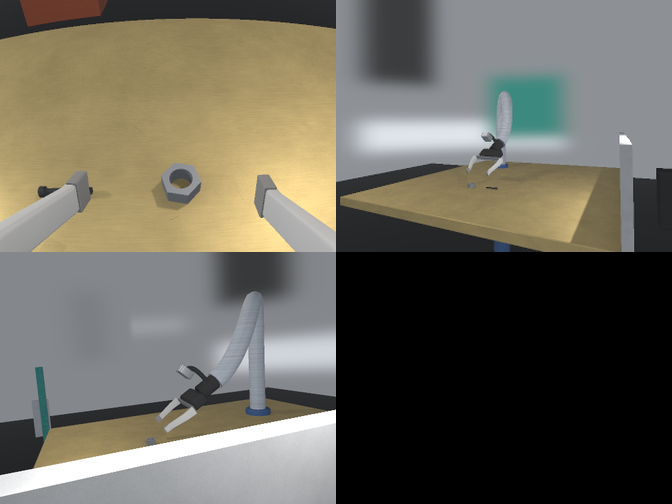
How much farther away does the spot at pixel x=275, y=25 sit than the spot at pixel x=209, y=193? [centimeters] 19.2
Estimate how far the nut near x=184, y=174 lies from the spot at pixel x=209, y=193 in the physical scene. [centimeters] 2.5
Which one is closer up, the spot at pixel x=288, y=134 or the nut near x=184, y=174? nut near x=184, y=174
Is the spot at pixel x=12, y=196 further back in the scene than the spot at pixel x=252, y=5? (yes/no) No
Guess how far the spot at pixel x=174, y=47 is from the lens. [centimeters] 34.2
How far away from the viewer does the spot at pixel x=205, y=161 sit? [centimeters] 21.9
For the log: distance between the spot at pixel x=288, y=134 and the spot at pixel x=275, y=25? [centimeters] 23.4
